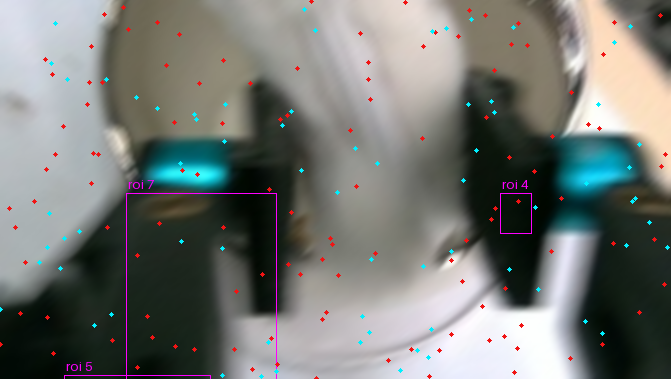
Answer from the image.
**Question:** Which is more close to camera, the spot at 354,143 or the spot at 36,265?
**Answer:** The spot at 354,143.

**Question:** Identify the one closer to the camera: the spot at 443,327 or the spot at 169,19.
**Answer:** The spot at 169,19.

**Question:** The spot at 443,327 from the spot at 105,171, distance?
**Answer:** About 134 millimetres.

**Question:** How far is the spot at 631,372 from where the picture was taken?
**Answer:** About 63 millimetres.

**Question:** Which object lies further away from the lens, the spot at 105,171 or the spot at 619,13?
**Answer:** The spot at 619,13.

